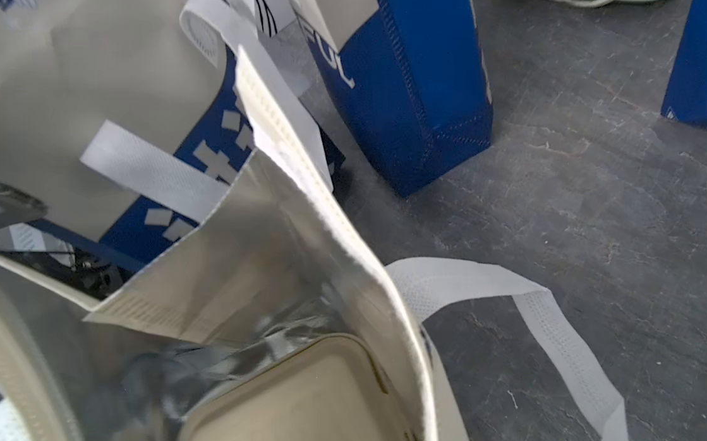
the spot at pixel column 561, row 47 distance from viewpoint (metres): 0.474
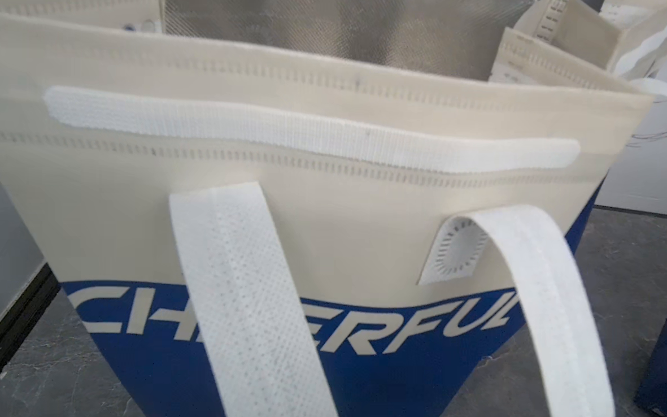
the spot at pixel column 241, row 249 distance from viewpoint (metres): 0.102
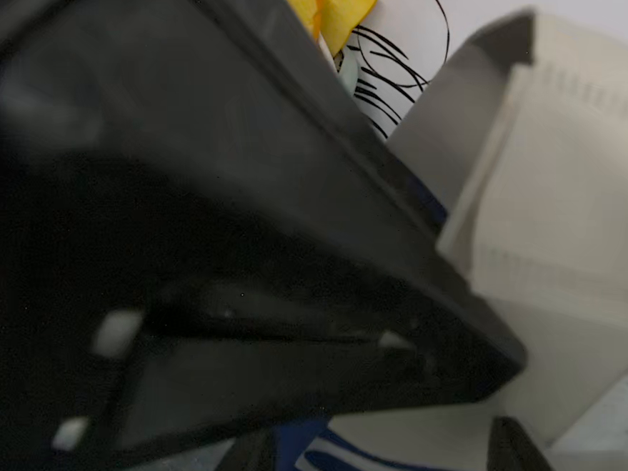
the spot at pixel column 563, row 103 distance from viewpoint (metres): 0.055
